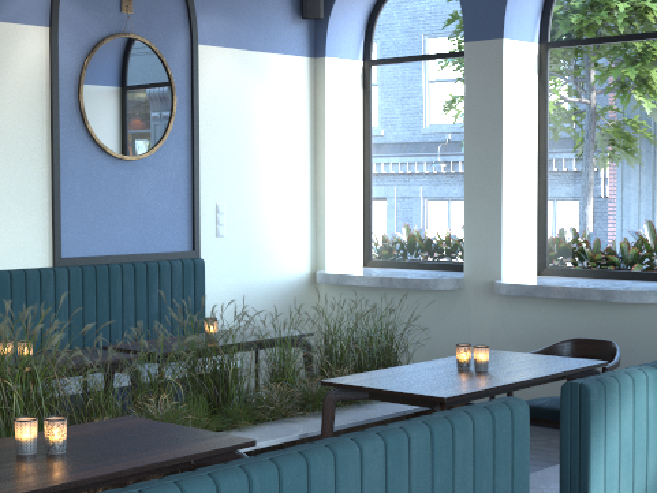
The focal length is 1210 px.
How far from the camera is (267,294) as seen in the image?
926 cm

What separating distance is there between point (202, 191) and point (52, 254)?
1405 millimetres

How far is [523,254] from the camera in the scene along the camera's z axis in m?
8.80

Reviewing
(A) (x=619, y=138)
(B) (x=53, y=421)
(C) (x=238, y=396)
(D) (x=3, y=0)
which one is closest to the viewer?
(B) (x=53, y=421)

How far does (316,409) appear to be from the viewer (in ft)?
20.4

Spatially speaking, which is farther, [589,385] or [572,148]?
[572,148]

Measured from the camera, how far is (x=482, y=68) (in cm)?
863

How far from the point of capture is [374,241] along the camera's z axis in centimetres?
993

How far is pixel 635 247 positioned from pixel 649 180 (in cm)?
47

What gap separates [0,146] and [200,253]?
5.98ft

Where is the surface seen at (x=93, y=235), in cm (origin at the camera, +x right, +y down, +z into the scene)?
(-156, -7, 795)

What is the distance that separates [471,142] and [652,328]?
184 cm

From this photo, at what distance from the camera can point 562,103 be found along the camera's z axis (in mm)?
8801

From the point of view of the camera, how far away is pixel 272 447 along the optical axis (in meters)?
5.67

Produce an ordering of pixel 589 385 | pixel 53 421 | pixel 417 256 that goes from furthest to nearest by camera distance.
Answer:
pixel 417 256
pixel 589 385
pixel 53 421

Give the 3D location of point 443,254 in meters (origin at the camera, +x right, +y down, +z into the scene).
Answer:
(0.89, 0.06, 9.51)

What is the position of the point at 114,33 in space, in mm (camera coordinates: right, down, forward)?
(-1434, -1425, 8039)

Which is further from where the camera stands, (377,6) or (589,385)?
(377,6)

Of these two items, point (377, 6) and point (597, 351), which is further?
point (377, 6)

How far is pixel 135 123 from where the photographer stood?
26.9 ft

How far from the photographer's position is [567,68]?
8.76 metres

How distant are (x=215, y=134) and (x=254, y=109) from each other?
466 mm

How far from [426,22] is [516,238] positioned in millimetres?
1954
